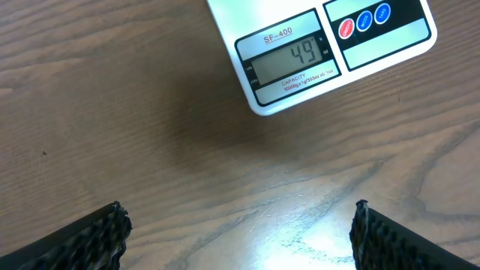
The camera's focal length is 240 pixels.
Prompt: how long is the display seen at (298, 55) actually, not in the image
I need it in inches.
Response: 2.0 inches

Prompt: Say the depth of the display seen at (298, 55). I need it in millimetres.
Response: 185 millimetres

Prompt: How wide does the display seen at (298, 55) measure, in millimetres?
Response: 19 millimetres

